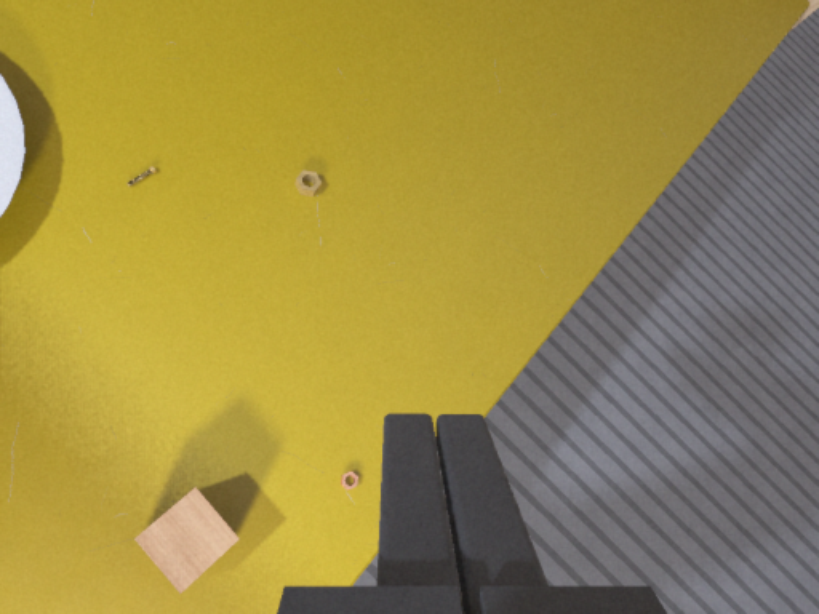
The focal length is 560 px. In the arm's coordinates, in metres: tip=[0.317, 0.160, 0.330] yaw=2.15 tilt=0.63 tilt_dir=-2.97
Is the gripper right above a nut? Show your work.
Nut: pixel (354, 477)
Where the gripper would land if lowered straight down: (294, 487)
Offset right in the image ≈ 0.037 m
Offset up in the image ≈ 0.007 m
Image right, in the arm's axes = (cos(yaw), sin(yaw)) = (cos(2.15), sin(2.15)) = (-0.547, 0.837)
Image up, in the arm's axes = (-sin(yaw), cos(yaw)) = (-0.837, -0.547)
Move = offset right * image right + offset up * image up = 0.037 * (-0.547, 0.837) + 0.007 * (-0.837, -0.547) = (-0.026, 0.027) m
New position = tip + move = (0.317, 0.160) + (-0.026, 0.027) = (0.291, 0.187) m
Distance to move = sqrt((-0.026)^2 + 0.027^2) = 0.037 m
Lined up (within 0.02 m)? 0.037 >= 0.02, so no
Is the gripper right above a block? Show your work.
Block: pixel (187, 539)
Where the gripper would land if lowered straight down: (294, 487)
Offset right in the image ≈ -0.056 m
Offset up in the image ≈ -0.028 m
Image right, in the arm's axes = (cos(yaw), sin(yaw)) = (cos(2.15), sin(2.15)) = (-0.547, 0.837)
Image up, in the arm's axes = (-sin(yaw), cos(yaw)) = (-0.837, -0.547)
Move = offset right * image right + offset up * image up = -0.056 * (-0.547, 0.837) + (-0.028) * (-0.837, -0.547) = (0.054, -0.032) m
New position = tip + move = (0.317, 0.160) + (0.054, -0.032) = (0.371, 0.128) m
Distance to move = sqrt(0.054^2 + (-0.032)^2) = 0.063 m
Lined up (within 0.02 m)? 0.063 >= 0.02, so no
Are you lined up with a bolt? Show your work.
Bolt: pixel (141, 176)
Where the gripper would land if lowered straight down: (294, 487)
Offset right in the image ≈ -0.116 m
Offset up in the image ≈ 0.197 m
Image right, in the arm's axes = (cos(yaw), sin(yaw)) = (cos(2.15), sin(2.15)) = (-0.547, 0.837)
Image up, in the arm's axes = (-sin(yaw), cos(yaw)) = (-0.837, -0.547)
Move = offset right * image right + offset up * image up = -0.116 * (-0.547, 0.837) + 0.197 * (-0.837, -0.547) = (-0.101, -0.205) m
New position = tip + move = (0.317, 0.160) + (-0.101, -0.205) = (0.216, -0.045) m
Distance to move = sqrt((-0.101)^2 + (-0.205)^2) = 0.229 m
Lined up (within 0.02 m)? 0.229 >= 0.02, so no
